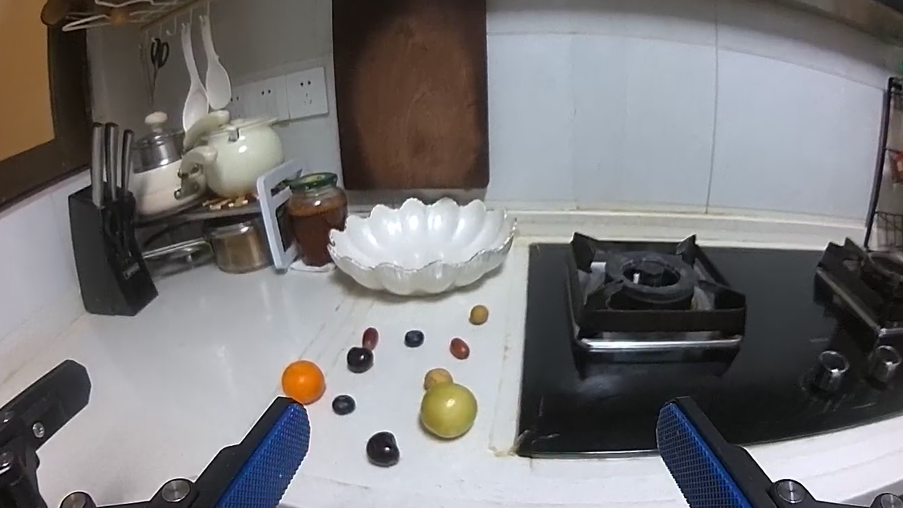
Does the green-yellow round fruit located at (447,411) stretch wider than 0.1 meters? Nope
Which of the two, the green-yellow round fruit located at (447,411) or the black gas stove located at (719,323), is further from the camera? The black gas stove is further away.
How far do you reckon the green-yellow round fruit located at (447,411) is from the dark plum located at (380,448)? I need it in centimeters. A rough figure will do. Estimated: 6 centimeters.
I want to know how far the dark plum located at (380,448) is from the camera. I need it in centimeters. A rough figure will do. It's roughly 32 centimeters from the lens.
